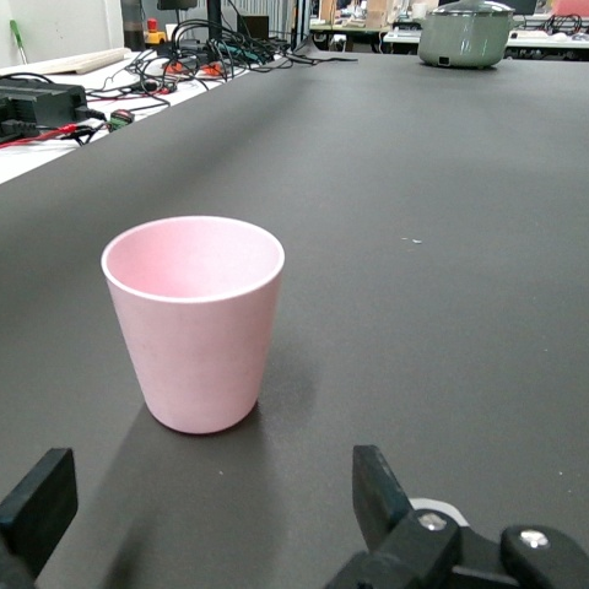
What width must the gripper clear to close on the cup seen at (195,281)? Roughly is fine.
approximately 66 millimetres
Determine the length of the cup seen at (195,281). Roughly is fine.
approximately 99 millimetres
